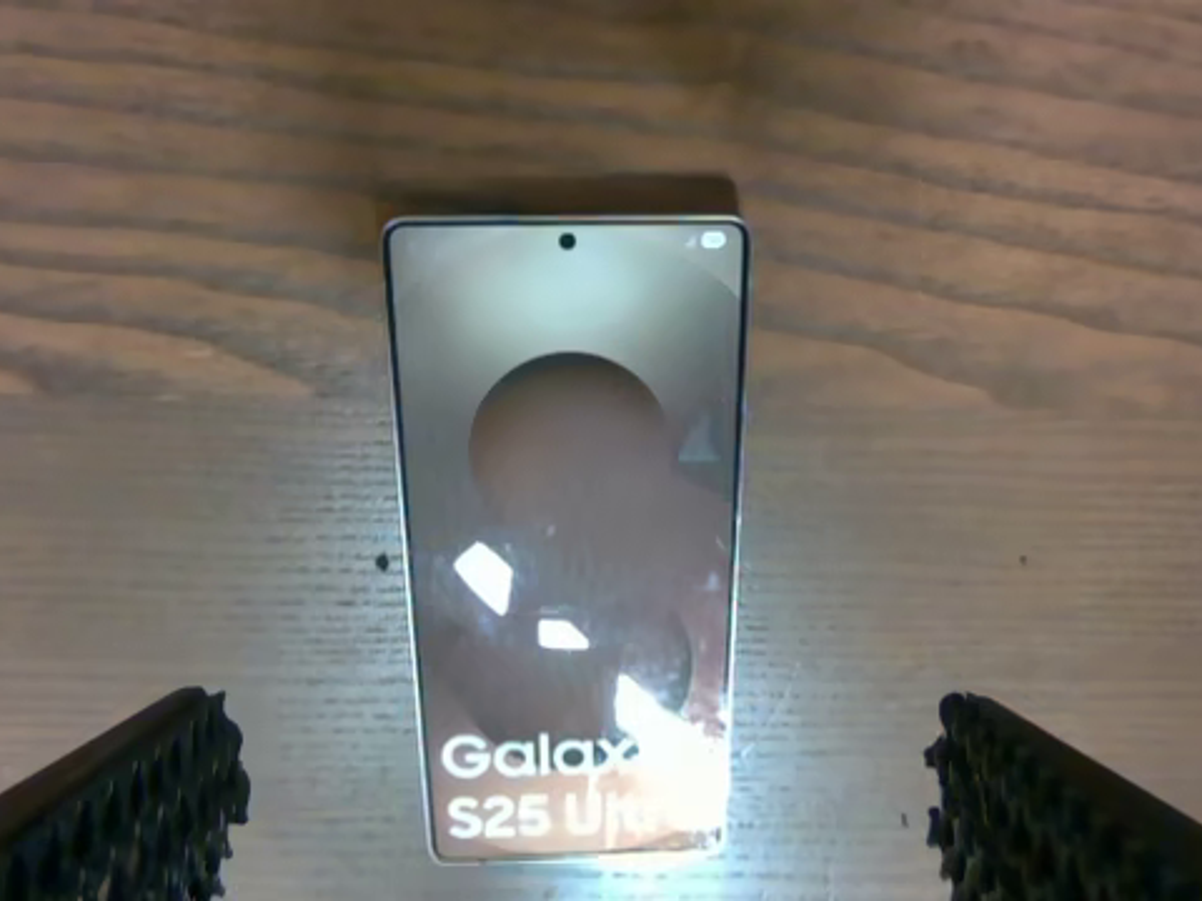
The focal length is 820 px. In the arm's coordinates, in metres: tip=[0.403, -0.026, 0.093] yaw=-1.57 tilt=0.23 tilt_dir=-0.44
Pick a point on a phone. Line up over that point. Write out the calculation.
Phone: pixel (559, 501)
Spot straight below the gripper: (560, 495)
Gap right in the image ≈ 0.000 m
Gap up in the image ≈ -0.001 m
Image right, in the arm's axes = (cos(yaw), sin(yaw)) = (cos(-1.57), sin(-1.57)) = (0.001, -1.000)
Image up, in the arm's axes = (-sin(yaw), cos(yaw)) = (1.000, 0.001)
Move = gap right * image right + gap up * image up = 0.000 * (0.001, -1.000) + (-0.001) * (1.000, 0.001) = (-0.001, 0.000) m
New position = tip + move = (0.403, -0.026) + (-0.001, 0.000) = (0.402, -0.026) m
Length of the move = sqrt((-0.001)^2 + 0.000^2) = 0.001 m
Already lined up (within 0.02 m)? 0.001 < 0.02, so yes
